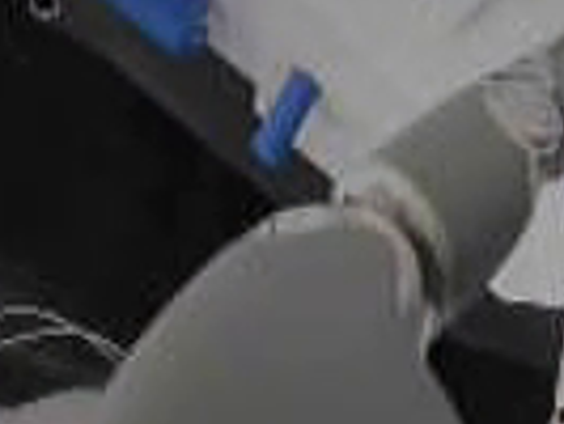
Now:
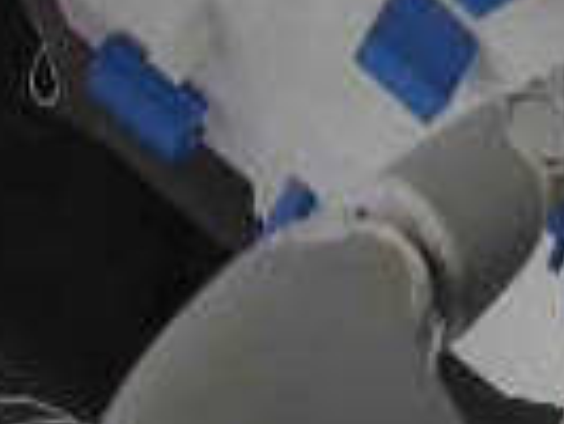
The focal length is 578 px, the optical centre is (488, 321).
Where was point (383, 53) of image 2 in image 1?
out of view
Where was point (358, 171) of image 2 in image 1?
[361, 55]
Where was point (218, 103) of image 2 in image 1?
out of view
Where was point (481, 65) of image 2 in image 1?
out of view
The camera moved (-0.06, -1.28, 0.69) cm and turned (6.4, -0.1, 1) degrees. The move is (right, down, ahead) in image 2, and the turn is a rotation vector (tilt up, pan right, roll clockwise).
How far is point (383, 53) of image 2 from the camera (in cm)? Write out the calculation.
In image 1: out of view, so can't triangulate
Depth: about 11.0 cm
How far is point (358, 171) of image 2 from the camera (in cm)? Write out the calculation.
In image 1: (361, 55)
Lens distortion: too large to triangulate
Depth: about 22.4 cm
